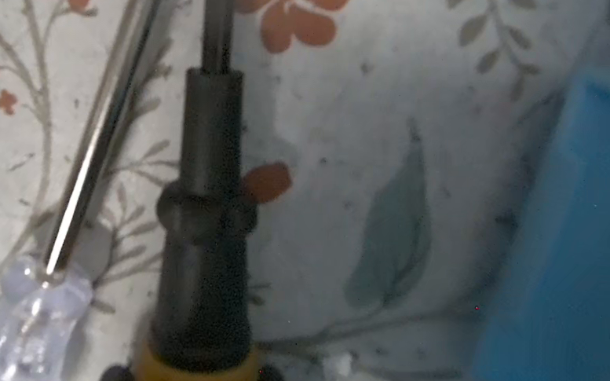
(1) I need the depth offset of pixel <427, 262> relative to the black-shafted screwdriver at <208, 209>, please. Use inches.
Solution: 0.8
(2) distance pixel <427, 262> and the black-shafted screwdriver at <208, 209>
Use inches.
Solution: 1.6
(3) At what distance from the camera does pixel <434, 162> appear, in inches?
Solution: 3.7
(4) distance from pixel <72, 0> to pixel <134, 338>, in inches?
Solution: 2.3
(5) Quick one: pixel <134, 338> or pixel <72, 0>, which is farther out from the camera?
Solution: pixel <134, 338>
(6) camera to pixel <30, 42> distance pls
Use inches.
Solution: 3.1
